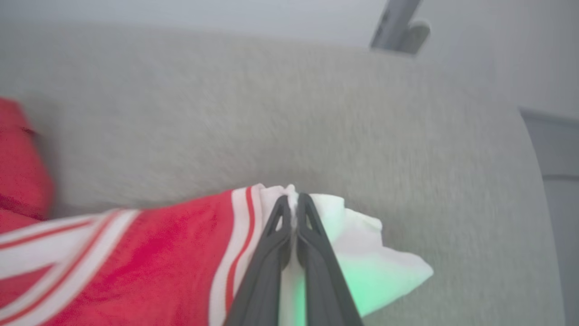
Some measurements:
distance camera point column 476, row 300
(Unit: cm) No need to be exact.
15 cm
From where this photo was taken, how far away is point column 199, row 207 (cm)? No need to be exact.
13 cm
How far back from the lens is point column 402, row 226 (cm)? No need to be exact.
16 cm
Is the gap between the camera and point column 60, row 197 smaller than 7.9 cm?
No
I'd like to know the distance between point column 78, row 43 and point column 476, row 300. (Unit: cm) No need to be exact.
39 cm
need distance point column 60, row 197 to point column 402, row 226
(Unit: cm) No need to be exact.
24 cm
What distance separates point column 505, row 117 from the camera (cm)? No need to be exact.
20 cm
